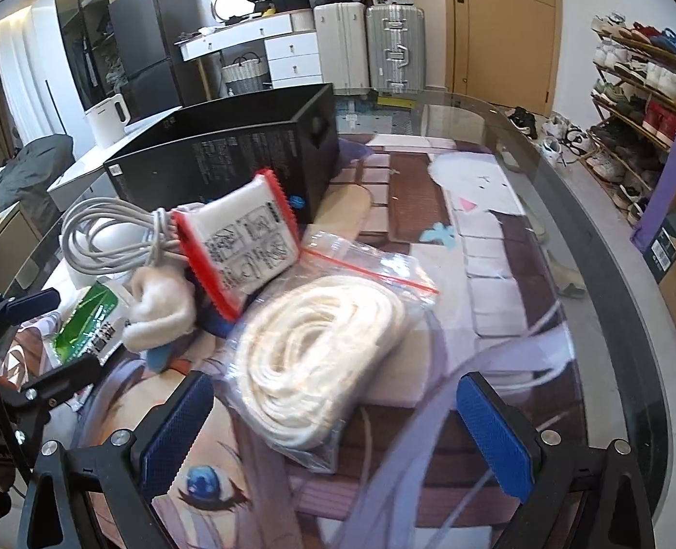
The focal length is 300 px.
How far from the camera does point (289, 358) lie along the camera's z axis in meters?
0.112

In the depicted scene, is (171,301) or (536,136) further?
(536,136)

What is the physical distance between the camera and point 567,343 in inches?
4.83

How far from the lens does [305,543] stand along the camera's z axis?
0.076 m

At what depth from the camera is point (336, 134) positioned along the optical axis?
24.3 cm

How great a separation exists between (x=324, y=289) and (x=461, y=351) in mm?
71

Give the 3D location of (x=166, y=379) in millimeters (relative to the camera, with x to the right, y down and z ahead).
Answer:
(-89, 53, 129)

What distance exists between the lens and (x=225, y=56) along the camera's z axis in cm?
179.2

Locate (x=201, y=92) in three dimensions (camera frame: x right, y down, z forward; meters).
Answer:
(-1.081, -1.479, 1.873)

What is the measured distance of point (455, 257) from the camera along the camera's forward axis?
0.171 m

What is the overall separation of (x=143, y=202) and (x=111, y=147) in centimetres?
120.0

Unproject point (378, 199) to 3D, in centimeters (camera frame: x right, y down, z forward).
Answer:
(3.0, -5.6, 21.6)

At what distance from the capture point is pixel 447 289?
0.155 meters

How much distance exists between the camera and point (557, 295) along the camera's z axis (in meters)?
0.144

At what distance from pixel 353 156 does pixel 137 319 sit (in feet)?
0.760

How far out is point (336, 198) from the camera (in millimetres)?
222

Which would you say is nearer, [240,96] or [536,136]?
[240,96]

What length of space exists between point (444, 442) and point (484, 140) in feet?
1.102

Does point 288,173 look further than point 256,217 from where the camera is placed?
Yes

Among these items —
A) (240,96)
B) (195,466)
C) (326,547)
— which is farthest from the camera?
(240,96)

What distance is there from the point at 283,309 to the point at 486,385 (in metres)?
0.089

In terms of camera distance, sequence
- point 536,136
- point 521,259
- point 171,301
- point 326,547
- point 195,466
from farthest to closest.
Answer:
1. point 536,136
2. point 521,259
3. point 171,301
4. point 195,466
5. point 326,547

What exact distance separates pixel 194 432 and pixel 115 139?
4.803 ft
